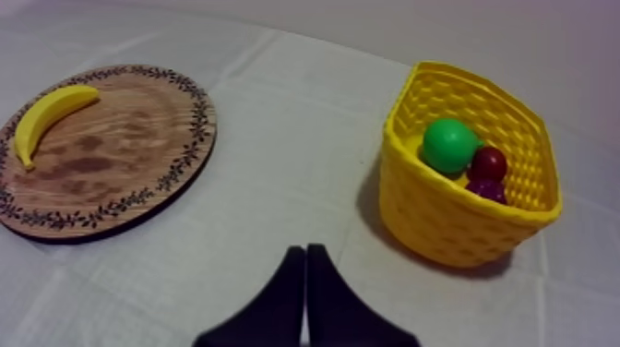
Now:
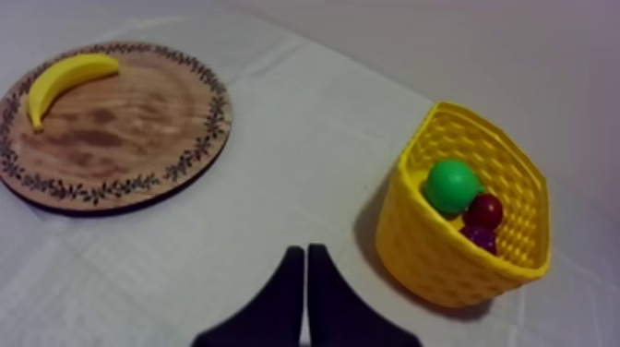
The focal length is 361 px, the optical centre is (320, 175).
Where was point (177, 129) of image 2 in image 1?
[164, 141]
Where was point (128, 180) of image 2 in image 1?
[123, 198]
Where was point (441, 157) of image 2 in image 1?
[433, 118]
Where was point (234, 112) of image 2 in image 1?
[218, 113]
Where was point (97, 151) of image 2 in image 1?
[89, 177]
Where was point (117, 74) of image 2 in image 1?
[98, 100]
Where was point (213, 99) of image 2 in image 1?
[195, 105]
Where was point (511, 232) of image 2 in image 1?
[518, 180]
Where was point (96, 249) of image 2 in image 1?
[101, 271]
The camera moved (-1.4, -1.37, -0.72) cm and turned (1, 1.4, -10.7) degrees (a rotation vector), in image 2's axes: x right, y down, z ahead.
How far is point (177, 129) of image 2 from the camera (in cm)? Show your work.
Match in image 1: (164, 141)
Lens distortion: too large to triangulate
Depth by eye ≈ 37.7 cm
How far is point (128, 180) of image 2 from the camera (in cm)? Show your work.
Match in image 1: (123, 198)
Lens distortion: too large to triangulate
Depth by eye ≈ 30.9 cm
